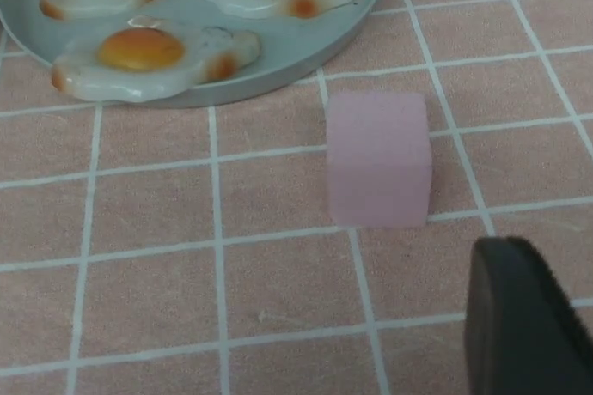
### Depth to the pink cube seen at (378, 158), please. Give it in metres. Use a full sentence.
The estimated depth of the pink cube seen at (378, 158) from the camera is 0.250m.

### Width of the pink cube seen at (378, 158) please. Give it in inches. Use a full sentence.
The width of the pink cube seen at (378, 158) is 1.3in.

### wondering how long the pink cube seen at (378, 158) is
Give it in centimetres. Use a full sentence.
The longest measurement of the pink cube seen at (378, 158) is around 4.7cm.

